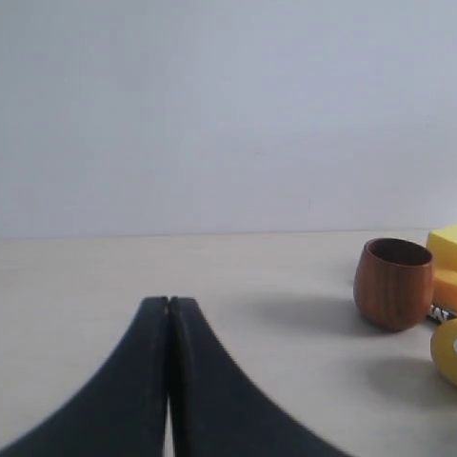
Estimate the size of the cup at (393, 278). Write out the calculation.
Physical size ~ 9.7 cm
Edges: (393, 238), (393, 331)
Apparent size = 331 - 238 = 93 px
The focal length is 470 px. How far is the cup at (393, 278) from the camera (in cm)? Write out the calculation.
Distance = focal length * physical size / apparent size = 470 * 9.7 / 93 = 49.0 cm
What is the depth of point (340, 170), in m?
0.675
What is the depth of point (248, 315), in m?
0.509
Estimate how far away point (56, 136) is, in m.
0.642
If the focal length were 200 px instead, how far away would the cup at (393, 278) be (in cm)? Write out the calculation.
Distance = focal length * physical size / apparent size = 200 * 9.7 / 93 = 20.9 cm
